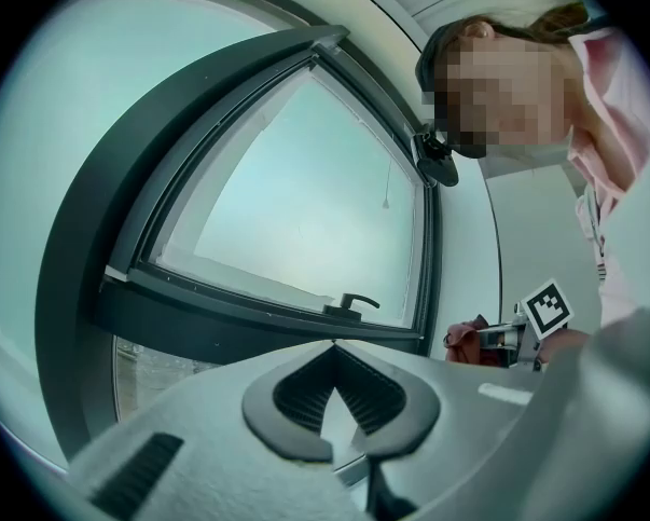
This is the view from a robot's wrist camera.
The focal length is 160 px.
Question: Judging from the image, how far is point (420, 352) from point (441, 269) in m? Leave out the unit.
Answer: 0.366

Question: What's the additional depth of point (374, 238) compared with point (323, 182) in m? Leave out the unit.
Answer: 0.115

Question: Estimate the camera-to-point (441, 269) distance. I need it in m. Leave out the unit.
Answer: 0.628

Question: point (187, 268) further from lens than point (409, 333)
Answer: No.

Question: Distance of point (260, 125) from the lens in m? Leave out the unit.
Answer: 0.304

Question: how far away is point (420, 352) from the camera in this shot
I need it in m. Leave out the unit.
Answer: 0.549

